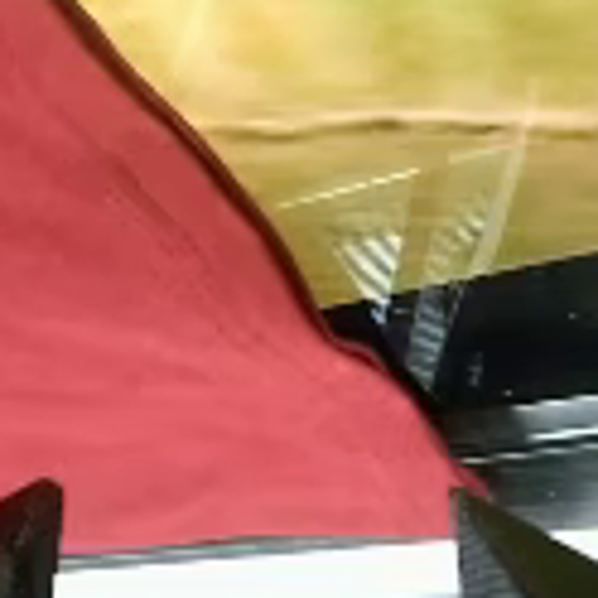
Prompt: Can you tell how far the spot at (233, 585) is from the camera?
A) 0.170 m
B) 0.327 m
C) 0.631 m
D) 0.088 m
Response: B

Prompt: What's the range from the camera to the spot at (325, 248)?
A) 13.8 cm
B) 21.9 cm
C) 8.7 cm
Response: B

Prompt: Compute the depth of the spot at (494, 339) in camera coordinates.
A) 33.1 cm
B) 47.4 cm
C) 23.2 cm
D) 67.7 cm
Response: C

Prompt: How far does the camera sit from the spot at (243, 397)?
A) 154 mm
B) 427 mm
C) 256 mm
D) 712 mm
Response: C

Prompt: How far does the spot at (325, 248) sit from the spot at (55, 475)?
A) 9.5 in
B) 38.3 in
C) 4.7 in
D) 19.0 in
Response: C

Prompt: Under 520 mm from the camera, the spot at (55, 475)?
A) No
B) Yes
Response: B

